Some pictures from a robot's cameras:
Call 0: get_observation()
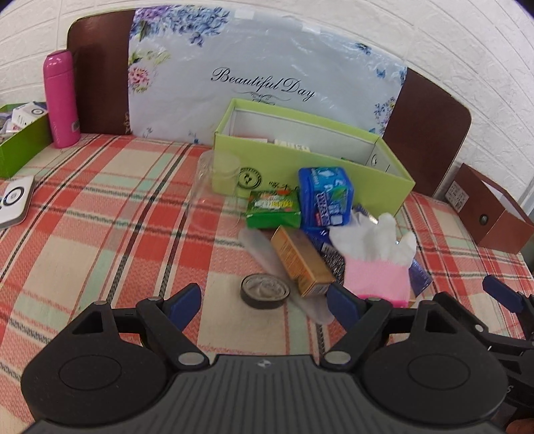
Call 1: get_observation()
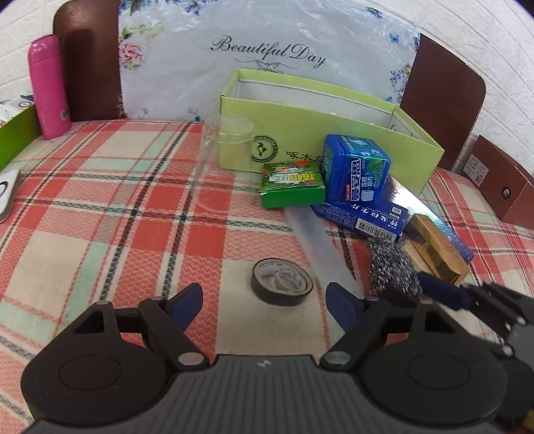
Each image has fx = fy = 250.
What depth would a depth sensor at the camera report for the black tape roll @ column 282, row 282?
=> About 175 millimetres.
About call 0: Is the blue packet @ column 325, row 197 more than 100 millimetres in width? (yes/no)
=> No.
